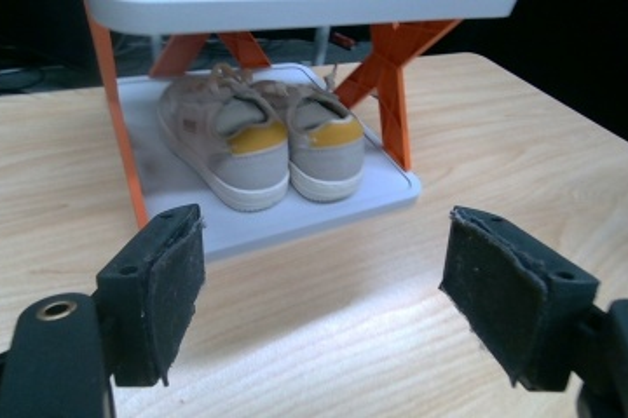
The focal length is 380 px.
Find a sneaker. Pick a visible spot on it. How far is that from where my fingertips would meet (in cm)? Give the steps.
Where the fingertips would meet: at (320, 234), depth ≈ 11.4 cm
Sneaker: at (222, 126), depth ≈ 29.0 cm
Ahead = object depth - fingertip depth = 29.0 - 11.4 = 17.6 cm
Right of the fingertips ≈ -6.0 cm
Down from the fingertips ≈ -7.1 cm
Distance = sqrt(ahead^2 + right^2 + down^2) = sqrt(17.6^2 + (-6.0)^2 + (-7.1)^2) = 19.9 cm
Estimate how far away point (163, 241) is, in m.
0.08
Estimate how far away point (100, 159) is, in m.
0.33
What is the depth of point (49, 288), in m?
0.24
